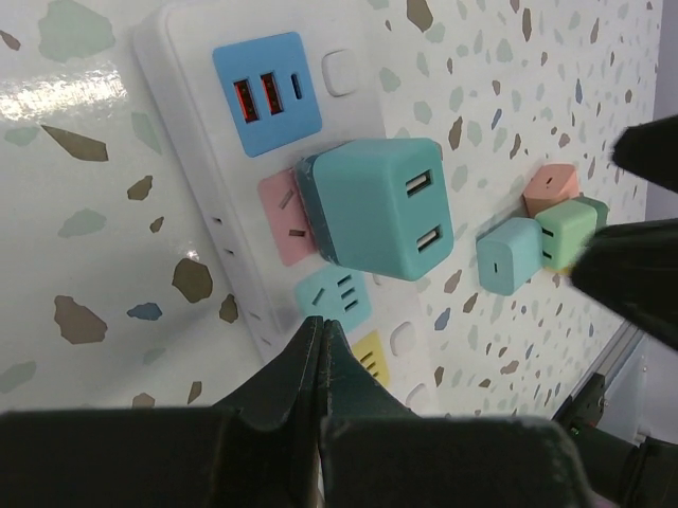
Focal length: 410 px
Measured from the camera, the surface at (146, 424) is 3.2cm away.
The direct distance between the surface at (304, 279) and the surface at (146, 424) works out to 12.6cm.
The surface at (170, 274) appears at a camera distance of 15.6cm.
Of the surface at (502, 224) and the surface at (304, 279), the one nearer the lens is the surface at (304, 279).
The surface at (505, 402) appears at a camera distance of 36.5cm.
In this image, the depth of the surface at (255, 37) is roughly 13.0cm.
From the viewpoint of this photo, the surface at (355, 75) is 15.6cm away.
